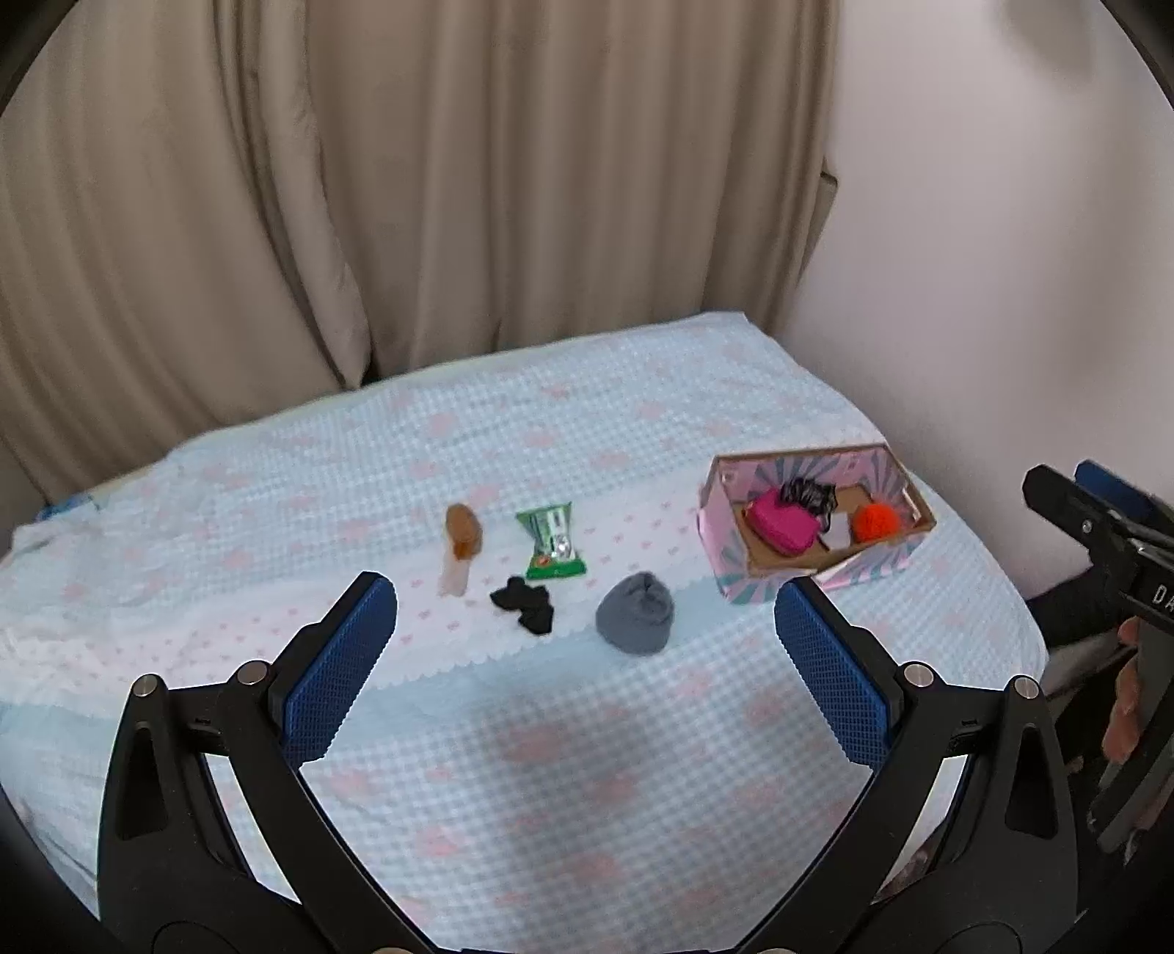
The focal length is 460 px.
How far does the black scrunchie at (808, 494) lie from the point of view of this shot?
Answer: Approximately 0.613 m
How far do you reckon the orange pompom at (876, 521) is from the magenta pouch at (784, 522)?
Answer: Approximately 0.150 m
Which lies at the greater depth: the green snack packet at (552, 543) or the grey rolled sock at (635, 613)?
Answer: The green snack packet
